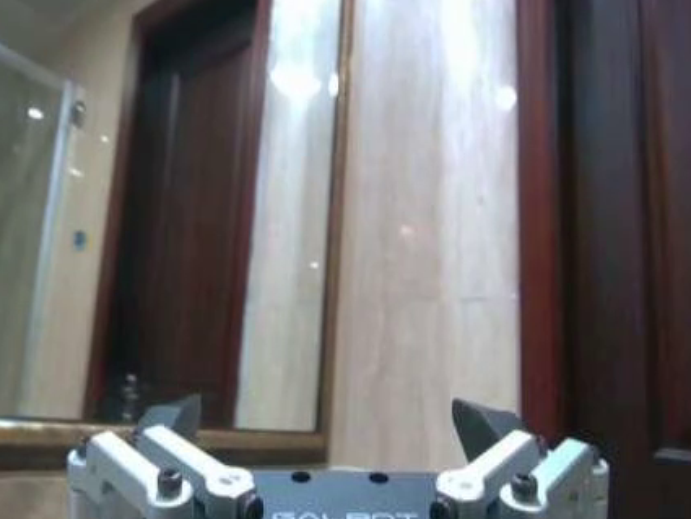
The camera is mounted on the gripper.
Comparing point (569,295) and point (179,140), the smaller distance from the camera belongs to point (569,295).
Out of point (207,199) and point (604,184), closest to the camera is point (604,184).
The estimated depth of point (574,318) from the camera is 0.98 m.
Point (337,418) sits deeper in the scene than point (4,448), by 0.54 m.
